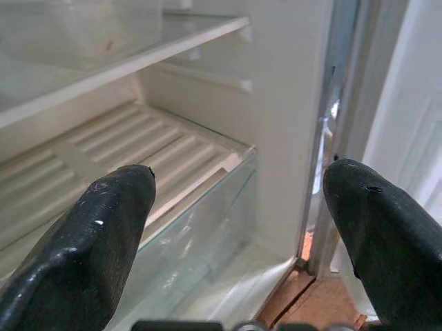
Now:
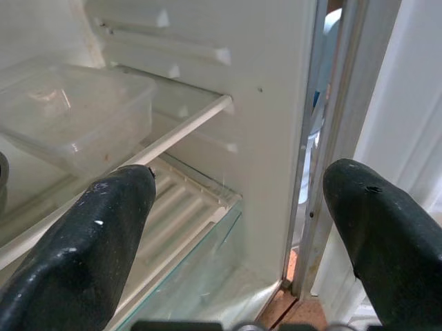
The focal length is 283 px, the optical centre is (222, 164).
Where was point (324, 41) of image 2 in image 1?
out of view
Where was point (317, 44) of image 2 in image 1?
out of view
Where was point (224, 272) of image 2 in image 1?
[234, 244]
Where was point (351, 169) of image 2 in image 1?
on the gripper
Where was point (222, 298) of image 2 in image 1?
[230, 274]
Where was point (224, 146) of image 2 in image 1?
[238, 84]
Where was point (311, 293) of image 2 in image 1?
[331, 269]
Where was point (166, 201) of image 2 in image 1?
[173, 149]
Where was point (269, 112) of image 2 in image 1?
[292, 23]
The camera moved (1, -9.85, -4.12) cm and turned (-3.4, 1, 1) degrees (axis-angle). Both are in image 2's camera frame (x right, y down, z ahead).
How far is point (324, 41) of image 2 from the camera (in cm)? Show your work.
Same point in image 1: out of view, so can't triangulate
Depth: about 23.0 cm
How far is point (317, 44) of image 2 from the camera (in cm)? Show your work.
Same point in image 1: out of view, so can't triangulate
Depth: about 23.4 cm
